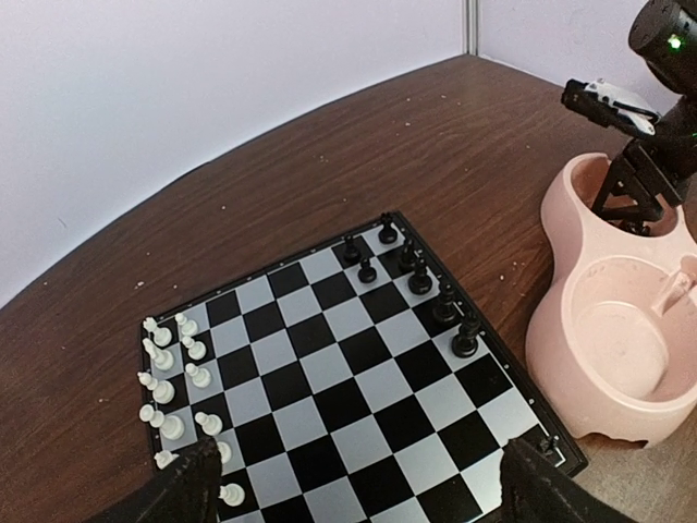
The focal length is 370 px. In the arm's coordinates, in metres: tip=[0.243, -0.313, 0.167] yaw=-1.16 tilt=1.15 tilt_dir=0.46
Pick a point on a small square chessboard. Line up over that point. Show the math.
Small square chessboard: at (350, 408)
Going straight down, the gripper lands at: (389, 504)
Error right in the picture ≈ -0.025 m
Error up in the picture ≈ 0.067 m
Picture right, in the arm's axes = (cos(yaw), sin(yaw)) = (cos(-1.16), sin(-1.16)) = (0.399, -0.917)
Picture up, in the arm's axes = (-sin(yaw), cos(yaw)) = (0.917, 0.399)
Move = error right * picture right + error up * picture up = -0.025 * (0.399, -0.917) + 0.067 * (0.917, 0.399) = (0.051, 0.050) m
New position = tip + move = (0.243, -0.313) + (0.051, 0.050) = (0.294, -0.263) m
Length of the move = sqrt(0.051^2 + 0.050^2) = 0.071 m
Already lined up (within 0.02 m)? 0.071 >= 0.02, so no
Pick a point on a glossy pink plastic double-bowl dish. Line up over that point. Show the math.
Glossy pink plastic double-bowl dish: at (611, 343)
Going straight down, the gripper lands at: (389, 504)
Error right in the picture ≈ 0.184 m
Error up in the picture ≈ 0.097 m
Picture right, in the arm's axes = (cos(yaw), sin(yaw)) = (cos(-1.16), sin(-1.16)) = (0.399, -0.917)
Picture up, in the arm's axes = (-sin(yaw), cos(yaw)) = (0.917, 0.399)
Move = error right * picture right + error up * picture up = 0.184 * (0.399, -0.917) + 0.097 * (0.917, 0.399) = (0.162, -0.130) m
New position = tip + move = (0.243, -0.313) + (0.162, -0.130) = (0.405, -0.443) m
Length of the move = sqrt(0.162^2 + (-0.130)^2) = 0.208 m
Already lined up (within 0.02 m)? 0.208 >= 0.02, so no
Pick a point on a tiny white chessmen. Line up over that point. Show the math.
Tiny white chessmen: at (202, 378)
Going straight down, the gripper lands at: (389, 504)
Error right in the picture ≈ -0.142 m
Error up in the picture ≈ 0.088 m
Picture right, in the arm's axes = (cos(yaw), sin(yaw)) = (cos(-1.16), sin(-1.16)) = (0.399, -0.917)
Picture up, in the arm's axes = (-sin(yaw), cos(yaw)) = (0.917, 0.399)
Move = error right * picture right + error up * picture up = -0.142 * (0.399, -0.917) + 0.088 * (0.917, 0.399) = (0.024, 0.165) m
New position = tip + move = (0.243, -0.313) + (0.024, 0.165) = (0.267, -0.148) m
Length of the move = sqrt(0.024^2 + 0.165^2) = 0.167 m
Already lined up (within 0.02 m)? 0.167 >= 0.02, so no
